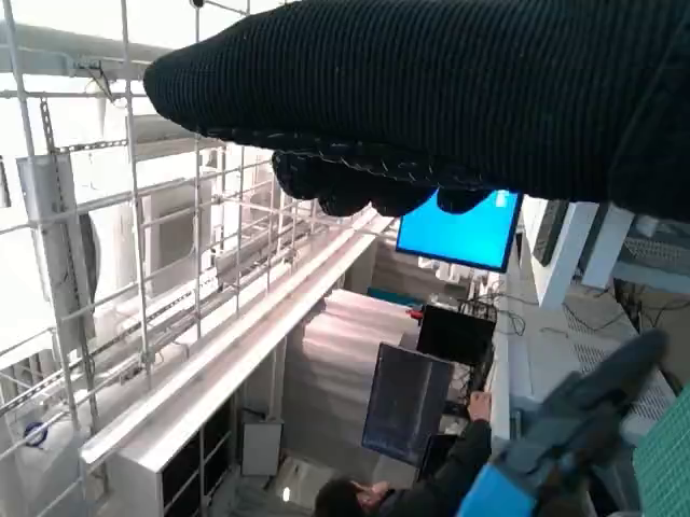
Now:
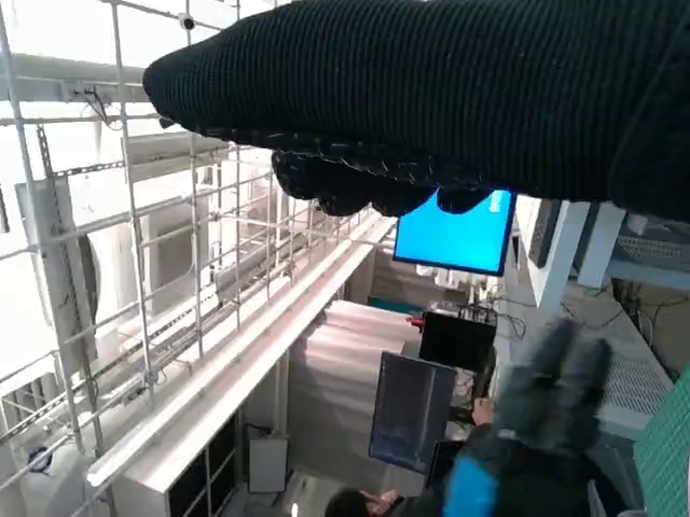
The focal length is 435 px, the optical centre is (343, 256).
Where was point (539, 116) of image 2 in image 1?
on the gripper
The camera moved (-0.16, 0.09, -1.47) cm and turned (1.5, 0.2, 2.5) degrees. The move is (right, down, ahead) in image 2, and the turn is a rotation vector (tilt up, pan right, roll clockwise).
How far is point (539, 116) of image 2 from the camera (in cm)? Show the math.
Same point in image 1: it moves with the camera, so can't triangulate
Estimated depth ≈ 5.8 cm
